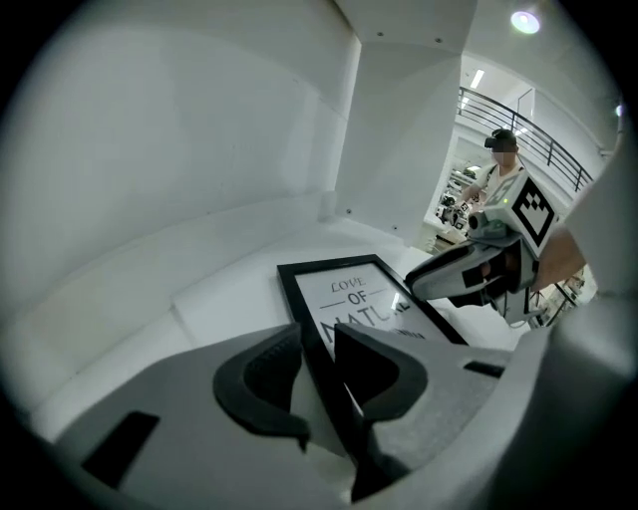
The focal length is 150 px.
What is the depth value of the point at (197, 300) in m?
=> 0.127 meters
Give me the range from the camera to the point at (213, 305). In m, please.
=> 0.128 meters
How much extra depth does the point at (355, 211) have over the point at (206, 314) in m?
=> 0.277 meters
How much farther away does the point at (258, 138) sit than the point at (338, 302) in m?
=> 0.026 meters
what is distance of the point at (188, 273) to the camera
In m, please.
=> 0.135 meters
